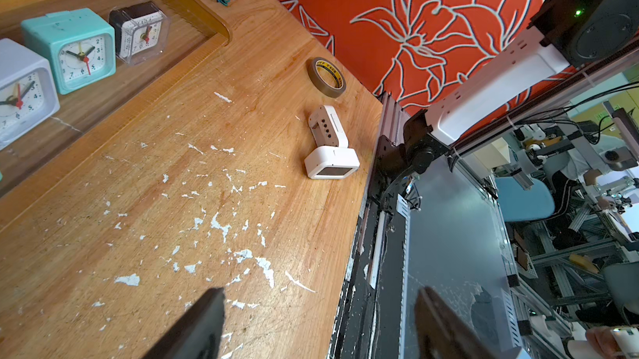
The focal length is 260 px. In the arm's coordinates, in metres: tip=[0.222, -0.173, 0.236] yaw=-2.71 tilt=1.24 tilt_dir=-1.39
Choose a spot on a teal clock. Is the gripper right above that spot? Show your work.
Teal clock: at (71, 37)
Going straight down, the gripper lands at: (175, 348)
Offset right in the image ≈ -0.170 m
Offset up in the image ≈ 0.202 m
Image right, in the arm's axes = (cos(yaw), sin(yaw)) = (cos(-2.71), sin(-2.71)) = (-0.908, -0.418)
Image up, in the arm's axes = (-sin(yaw), cos(yaw)) = (0.418, -0.908)
Move = offset right × image right + offset up × image up = -0.170 × (-0.908, -0.418) + 0.202 × (0.418, -0.908) = (0.239, -0.112) m
Target = tip + move = (0.222, -0.173) + (0.239, -0.112) = (0.461, -0.285) m
Length of the move = √(0.239² + (-0.112)²) = 0.264 m
Lined up (within 0.02 m)? 0.264 ≥ 0.02, so no
